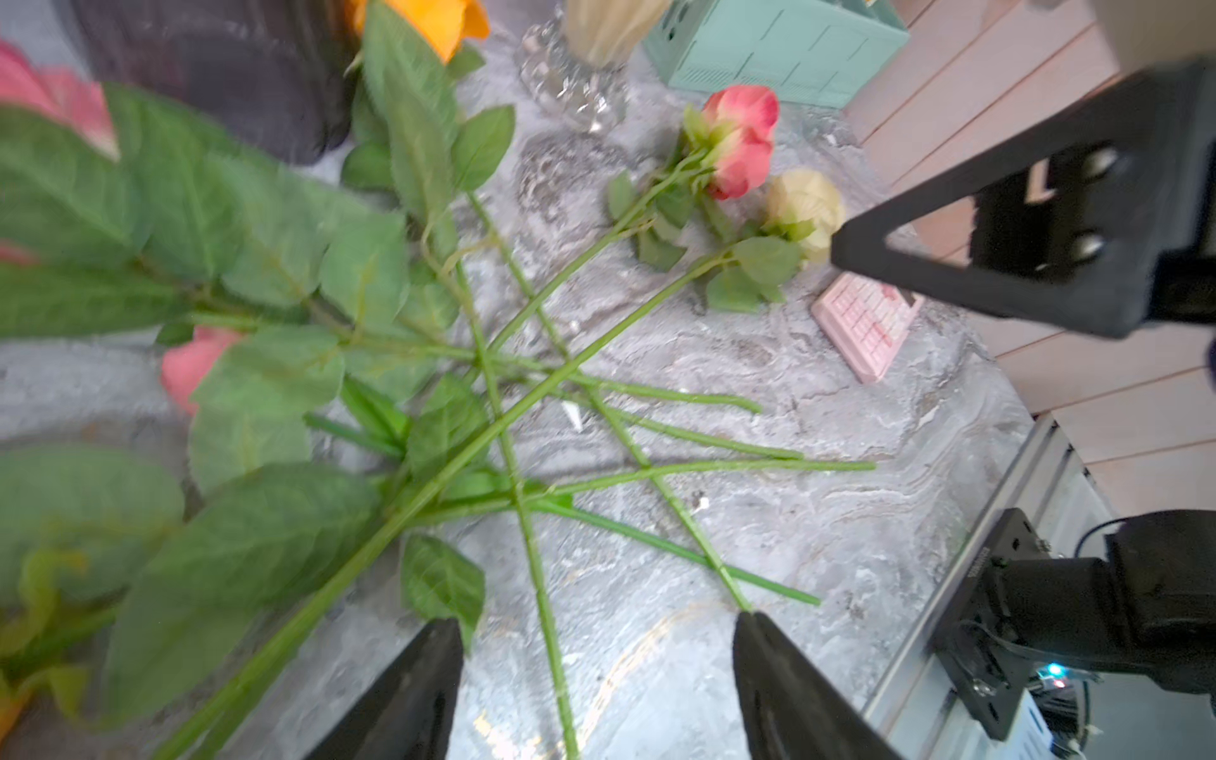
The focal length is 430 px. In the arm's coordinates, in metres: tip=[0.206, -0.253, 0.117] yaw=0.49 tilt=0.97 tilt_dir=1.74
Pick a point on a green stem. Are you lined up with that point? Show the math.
Green stem: at (225, 695)
Spot straight below the gripper: (494, 615)
Gap right in the image ≈ -0.080 m
Gap up in the image ≈ -0.016 m
Image right, in the arm's axes = (cos(yaw), sin(yaw)) = (cos(0.49), sin(0.49)) = (0.882, 0.471)
Image up, in the arm's axes = (-sin(yaw), cos(yaw)) = (-0.471, 0.882)
Move = gap right × image right + gap up × image up = -0.080 × (0.882, 0.471) + (-0.016) × (-0.471, 0.882) = (-0.063, -0.052) m
Target = tip + move = (0.206, -0.253) + (-0.063, -0.052) = (0.143, -0.305) m
Distance to move = √((-0.063)² + (-0.052)²) = 0.082 m
Lined up (within 0.02 m)? 0.082 ≥ 0.02, so no
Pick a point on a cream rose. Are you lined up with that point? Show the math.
Cream rose: at (804, 196)
Spot straight below the gripper: (494, 615)
Gap right in the image ≈ 0.210 m
Gap up in the image ≈ 0.278 m
Image right, in the arm's axes = (cos(yaw), sin(yaw)) = (cos(0.49), sin(0.49)) = (0.882, 0.471)
Image up, in the arm's axes = (-sin(yaw), cos(yaw)) = (-0.471, 0.882)
Move = gap right × image right + gap up × image up = 0.210 × (0.882, 0.471) + 0.278 × (-0.471, 0.882) = (0.054, 0.344) m
Target = tip + move = (0.206, -0.253) + (0.054, 0.344) = (0.260, 0.091) m
Distance to move = √(0.054² + 0.344²) = 0.348 m
Lined up (within 0.02 m)? 0.348 ≥ 0.02, so no
